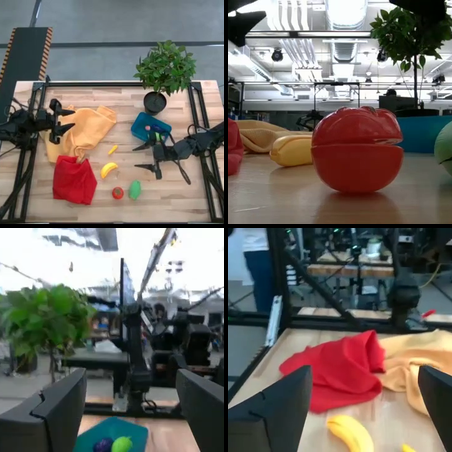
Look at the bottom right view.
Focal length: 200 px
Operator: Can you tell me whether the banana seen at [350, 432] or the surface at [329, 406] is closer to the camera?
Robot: the banana seen at [350, 432]
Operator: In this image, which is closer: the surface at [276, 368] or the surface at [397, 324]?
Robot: the surface at [276, 368]
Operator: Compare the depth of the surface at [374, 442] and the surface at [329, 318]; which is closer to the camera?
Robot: the surface at [374, 442]
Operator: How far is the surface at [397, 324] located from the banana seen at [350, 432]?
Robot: 16 in
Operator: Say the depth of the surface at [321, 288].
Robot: 24 in
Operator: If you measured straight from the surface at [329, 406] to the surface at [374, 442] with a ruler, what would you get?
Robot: 4 in
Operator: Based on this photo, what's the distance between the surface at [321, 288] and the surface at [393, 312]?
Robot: 9 in
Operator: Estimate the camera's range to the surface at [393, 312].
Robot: 24 in
